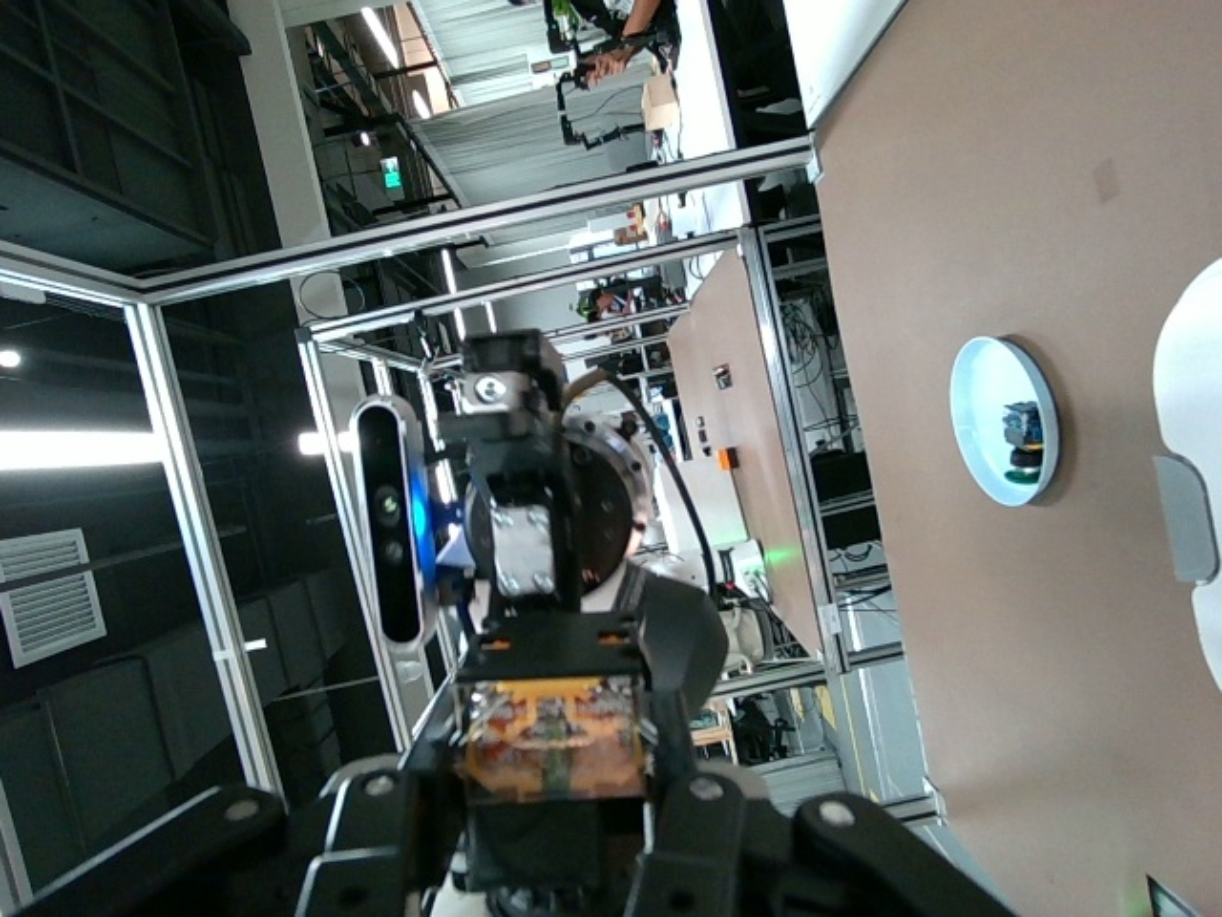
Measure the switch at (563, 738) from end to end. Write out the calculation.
Real size: about 3.0 cm
Opposite edges: (465, 743), (641, 735)
Size in the image = sqrt((641 - 465)^2 + (743 - 735)^2) = 176 px
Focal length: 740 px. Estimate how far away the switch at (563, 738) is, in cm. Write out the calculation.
Distance = focal length * real size / size in the image = 740 * 3.0 / 176 = 12.6 cm
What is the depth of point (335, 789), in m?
0.125
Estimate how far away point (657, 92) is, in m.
2.501
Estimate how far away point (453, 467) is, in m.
0.256
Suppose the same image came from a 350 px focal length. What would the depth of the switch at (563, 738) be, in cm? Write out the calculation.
Distance = focal length * real size / size in the image = 350 * 3.0 / 176 = 6.0 cm
